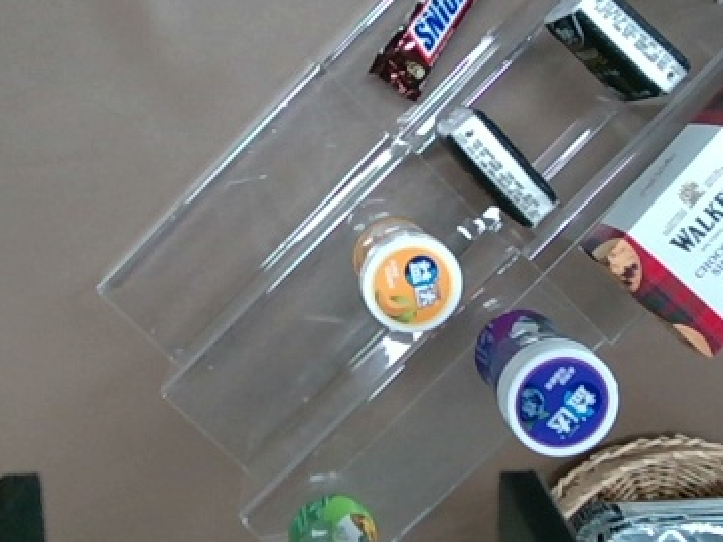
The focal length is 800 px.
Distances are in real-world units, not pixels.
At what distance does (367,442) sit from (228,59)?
299 mm

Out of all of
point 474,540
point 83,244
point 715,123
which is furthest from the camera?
point 474,540

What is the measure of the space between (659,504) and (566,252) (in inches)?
7.09

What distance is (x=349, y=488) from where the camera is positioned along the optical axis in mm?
586

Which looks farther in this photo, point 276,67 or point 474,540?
point 474,540

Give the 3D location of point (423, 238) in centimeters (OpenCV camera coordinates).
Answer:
(3.0, -1.6, 39.3)

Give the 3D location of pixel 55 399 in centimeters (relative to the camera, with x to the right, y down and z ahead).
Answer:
(-22.6, 9.5, 59.3)

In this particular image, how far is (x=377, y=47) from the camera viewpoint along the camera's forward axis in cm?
56.0

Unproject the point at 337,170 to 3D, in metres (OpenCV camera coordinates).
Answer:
(-0.018, -0.073, 0.573)

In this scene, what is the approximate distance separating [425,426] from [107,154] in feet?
1.01

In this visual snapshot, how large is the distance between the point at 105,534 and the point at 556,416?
0.38 metres

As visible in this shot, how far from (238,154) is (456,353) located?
0.22m

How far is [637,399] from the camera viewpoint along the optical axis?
62.8 cm

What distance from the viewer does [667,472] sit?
601 mm

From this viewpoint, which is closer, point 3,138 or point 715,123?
point 715,123

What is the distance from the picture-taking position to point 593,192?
0.55 m

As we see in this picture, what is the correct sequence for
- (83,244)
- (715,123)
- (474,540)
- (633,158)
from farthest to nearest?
(474,540) > (83,244) > (633,158) > (715,123)

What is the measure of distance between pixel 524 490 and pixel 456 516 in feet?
1.73

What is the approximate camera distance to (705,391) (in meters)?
0.63

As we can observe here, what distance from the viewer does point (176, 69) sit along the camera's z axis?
557 mm

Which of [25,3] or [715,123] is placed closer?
[715,123]

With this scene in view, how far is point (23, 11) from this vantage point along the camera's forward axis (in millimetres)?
539

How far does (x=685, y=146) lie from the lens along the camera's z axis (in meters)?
0.43
